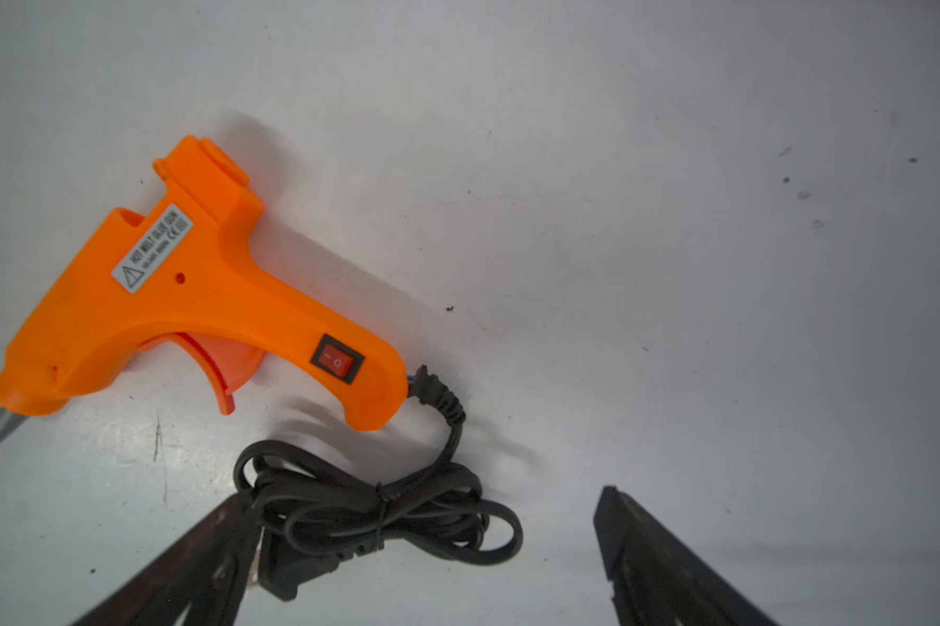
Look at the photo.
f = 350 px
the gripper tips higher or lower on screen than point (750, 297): lower
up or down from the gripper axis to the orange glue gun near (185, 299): up
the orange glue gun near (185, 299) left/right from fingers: left: 7.7 centimeters
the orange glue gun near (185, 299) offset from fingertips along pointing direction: 3.6 centimeters
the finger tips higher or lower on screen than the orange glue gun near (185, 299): lower
